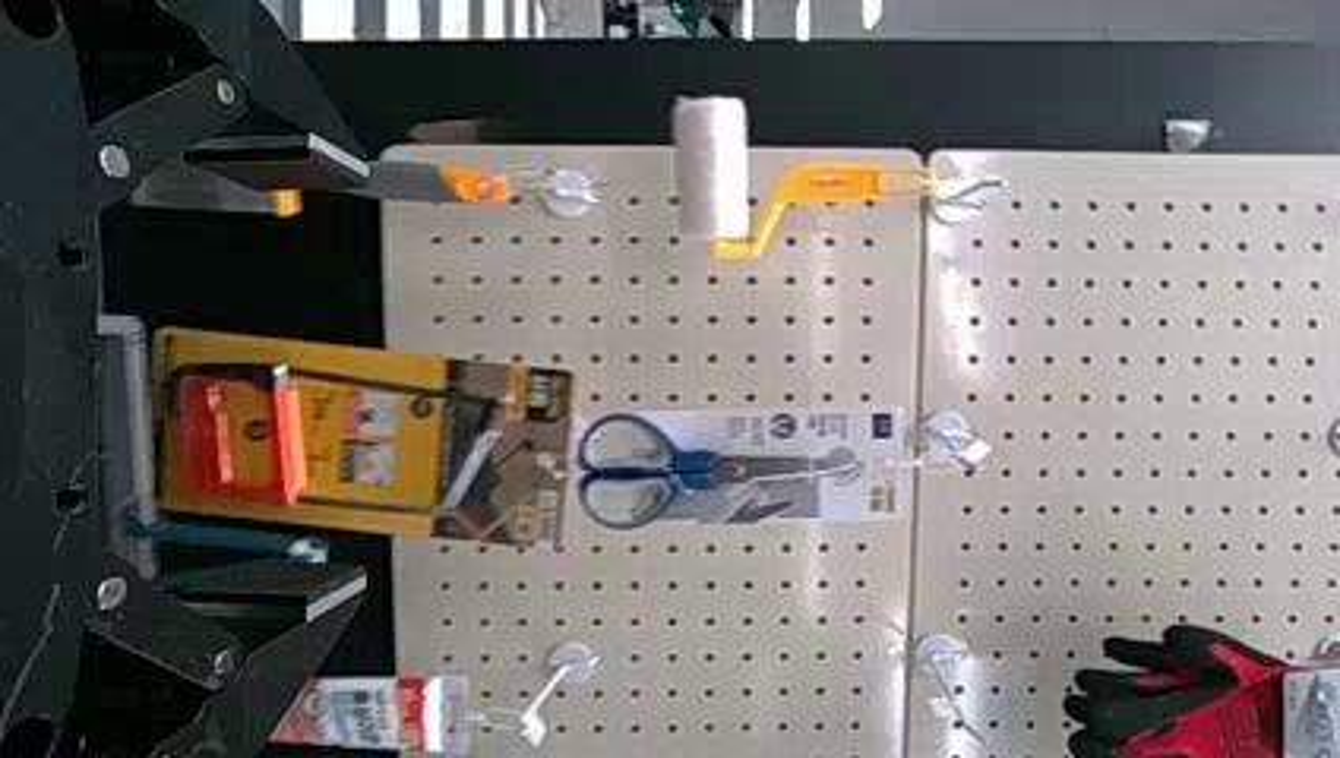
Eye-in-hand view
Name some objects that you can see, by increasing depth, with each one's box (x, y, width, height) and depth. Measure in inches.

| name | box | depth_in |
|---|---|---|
| white paint roller | [673, 98, 76, 142] | 15.5 |
| red black glove | [1065, 625, 224, 133] | 17.0 |
| red white tube | [272, 676, 199, 82] | 17.1 |
| blue-handled scissors | [578, 414, 250, 117] | 17.1 |
| yellow packaged hacksaw | [155, 328, 417, 218] | 17.3 |
| metal pegboard hook | [515, 167, 92, 51] | 19.4 |
| metal pegboard hook | [926, 177, 82, 47] | 19.7 |
| metal pegboard hook | [920, 411, 72, 60] | 20.2 |
| beige pegboard | [910, 152, 430, 606] | 20.3 |
| metal pegboard hook | [465, 641, 135, 108] | 20.5 |
| metal pegboard hook | [913, 635, 73, 110] | 20.7 |
| beige pegboard | [386, 145, 537, 613] | 20.7 |

